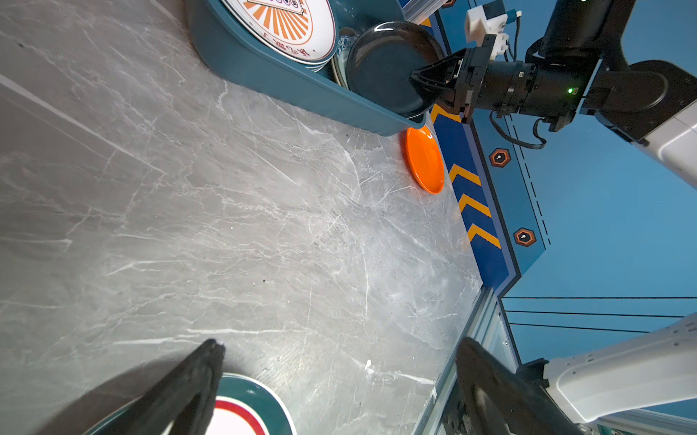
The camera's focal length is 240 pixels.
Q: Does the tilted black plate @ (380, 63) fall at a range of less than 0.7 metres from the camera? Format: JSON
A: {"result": true}
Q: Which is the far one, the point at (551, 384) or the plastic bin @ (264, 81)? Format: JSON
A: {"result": "point at (551, 384)"}
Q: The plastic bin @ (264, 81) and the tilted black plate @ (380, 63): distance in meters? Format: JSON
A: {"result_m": 0.225}
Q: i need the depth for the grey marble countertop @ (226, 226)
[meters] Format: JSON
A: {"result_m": 0.220}
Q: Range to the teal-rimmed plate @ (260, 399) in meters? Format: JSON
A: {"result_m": 0.194}
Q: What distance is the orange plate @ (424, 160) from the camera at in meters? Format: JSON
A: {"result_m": 0.531}
